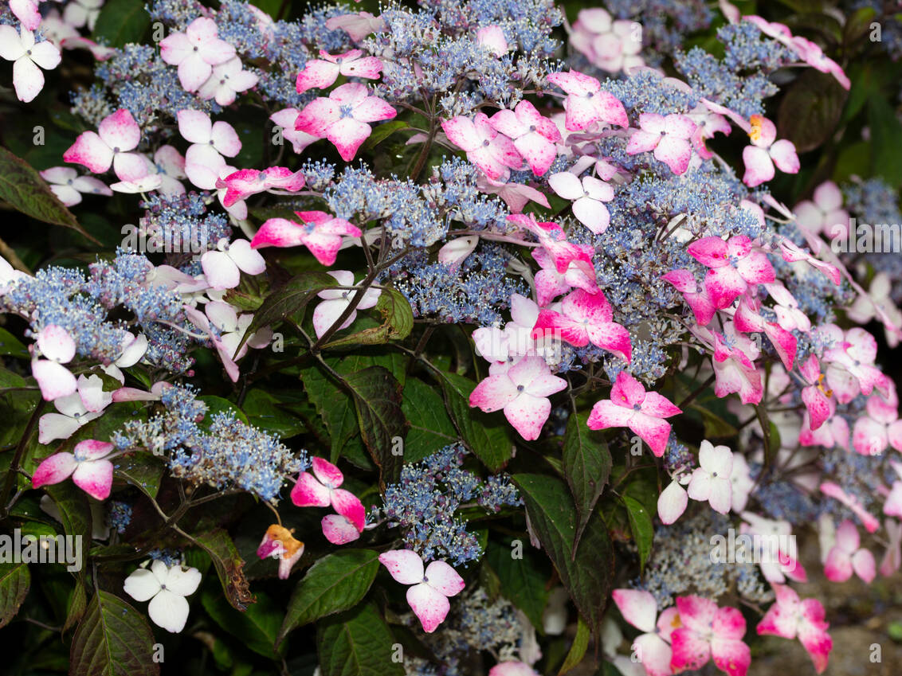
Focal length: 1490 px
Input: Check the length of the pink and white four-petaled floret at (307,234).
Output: 1.4 in
